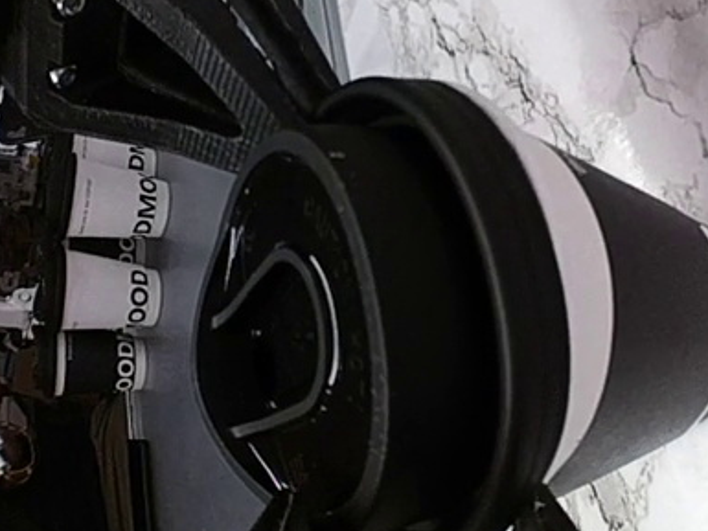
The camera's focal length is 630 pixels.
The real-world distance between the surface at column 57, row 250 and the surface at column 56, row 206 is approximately 4.3 cm.
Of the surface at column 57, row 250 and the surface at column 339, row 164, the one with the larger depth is the surface at column 57, row 250.
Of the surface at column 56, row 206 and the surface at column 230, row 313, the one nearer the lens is the surface at column 230, row 313.
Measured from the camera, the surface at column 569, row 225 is 8.8 cm away.
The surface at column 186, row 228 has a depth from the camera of 57.9 cm.
